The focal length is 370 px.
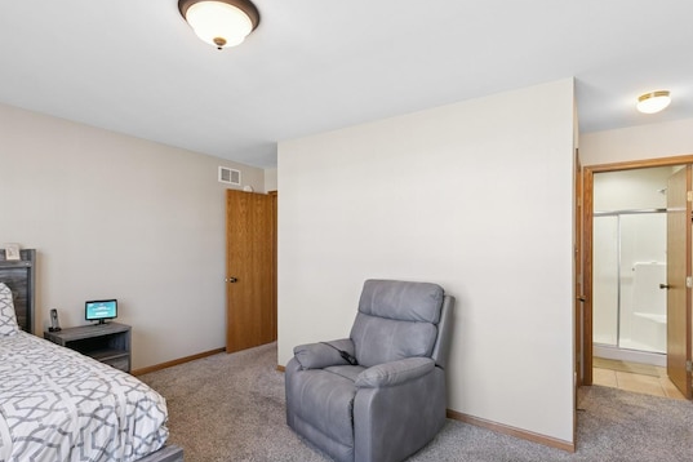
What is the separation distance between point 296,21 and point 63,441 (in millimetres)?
2116

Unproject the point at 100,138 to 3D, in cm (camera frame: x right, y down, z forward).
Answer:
(-237, -88, 345)

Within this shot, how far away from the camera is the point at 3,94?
2.68 m

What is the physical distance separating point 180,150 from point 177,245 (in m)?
1.09

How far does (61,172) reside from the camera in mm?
3159

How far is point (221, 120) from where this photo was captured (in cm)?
330

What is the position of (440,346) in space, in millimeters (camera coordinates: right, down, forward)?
(637, 794, 2555)

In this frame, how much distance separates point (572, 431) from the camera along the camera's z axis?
2440 millimetres

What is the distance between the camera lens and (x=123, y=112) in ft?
10.1

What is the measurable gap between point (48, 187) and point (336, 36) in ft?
9.18

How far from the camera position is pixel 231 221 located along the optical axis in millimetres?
4558

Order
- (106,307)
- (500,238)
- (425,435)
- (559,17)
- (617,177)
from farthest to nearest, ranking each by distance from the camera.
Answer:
(617,177), (106,307), (500,238), (425,435), (559,17)

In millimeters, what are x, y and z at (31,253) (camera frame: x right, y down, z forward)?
(-2581, 185, 2863)

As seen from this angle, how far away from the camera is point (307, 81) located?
2600 millimetres

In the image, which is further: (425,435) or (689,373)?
(689,373)

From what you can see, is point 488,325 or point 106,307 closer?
point 488,325

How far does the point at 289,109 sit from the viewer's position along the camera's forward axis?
308 centimetres

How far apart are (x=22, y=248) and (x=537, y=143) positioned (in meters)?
4.02

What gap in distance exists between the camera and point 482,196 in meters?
2.86

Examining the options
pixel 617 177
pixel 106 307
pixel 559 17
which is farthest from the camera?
pixel 617 177

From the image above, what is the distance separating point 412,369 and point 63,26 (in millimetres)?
2682

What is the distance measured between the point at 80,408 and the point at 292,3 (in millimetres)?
1993

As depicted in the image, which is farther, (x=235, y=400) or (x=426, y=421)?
(x=235, y=400)
